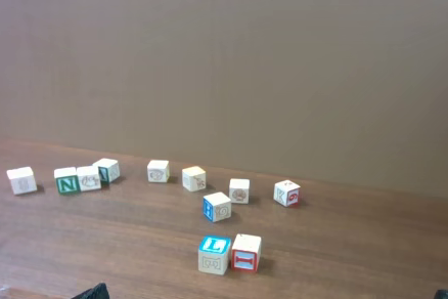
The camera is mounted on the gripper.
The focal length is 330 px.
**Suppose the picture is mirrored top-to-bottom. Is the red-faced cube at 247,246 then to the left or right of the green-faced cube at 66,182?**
right

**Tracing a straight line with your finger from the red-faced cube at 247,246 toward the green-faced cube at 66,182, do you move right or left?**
left

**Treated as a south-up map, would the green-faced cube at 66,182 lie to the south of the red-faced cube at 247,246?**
yes

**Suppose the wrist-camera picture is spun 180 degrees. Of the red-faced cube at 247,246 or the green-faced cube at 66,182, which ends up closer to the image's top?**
the red-faced cube

